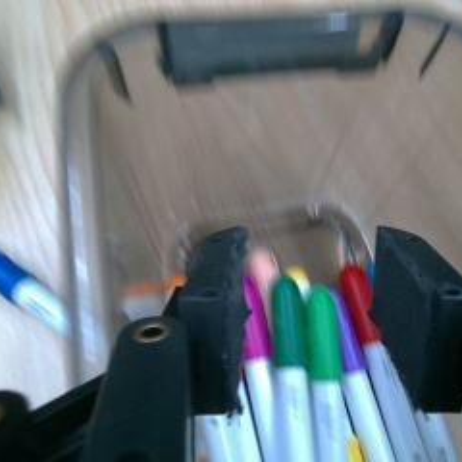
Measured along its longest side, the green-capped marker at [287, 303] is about 4.3 centimeters.
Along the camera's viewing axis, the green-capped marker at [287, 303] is 20.9 centimeters out.
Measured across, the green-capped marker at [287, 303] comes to 1.5 centimeters.
